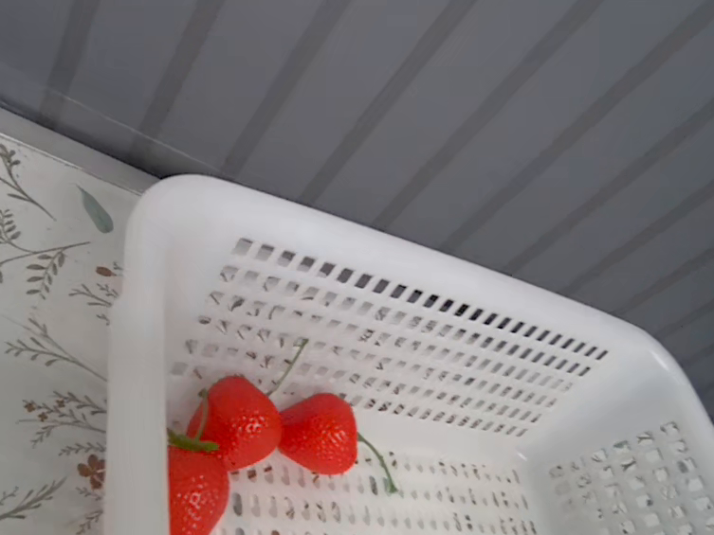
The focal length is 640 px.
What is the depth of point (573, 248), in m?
0.47
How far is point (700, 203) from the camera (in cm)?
43.3
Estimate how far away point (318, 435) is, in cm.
30.9
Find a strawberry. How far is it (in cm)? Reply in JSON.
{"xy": [237, 416], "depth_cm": 27.9}
